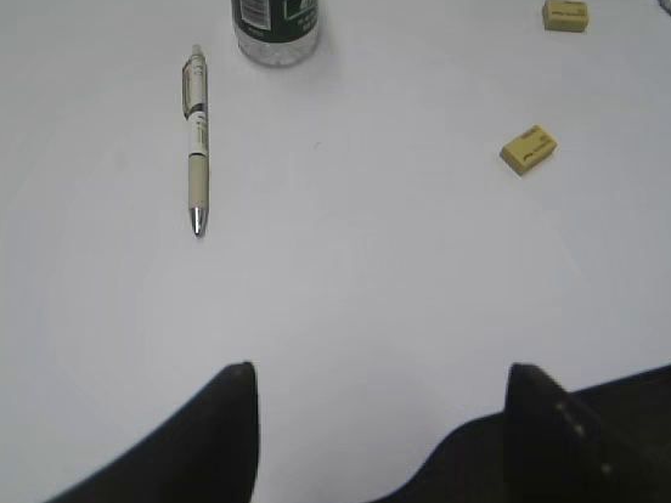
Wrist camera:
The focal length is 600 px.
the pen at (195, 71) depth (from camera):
40.8 centimetres
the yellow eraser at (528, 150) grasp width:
2.2 centimetres
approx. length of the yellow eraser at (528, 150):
3.5 centimetres
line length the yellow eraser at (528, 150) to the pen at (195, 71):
23.2 centimetres
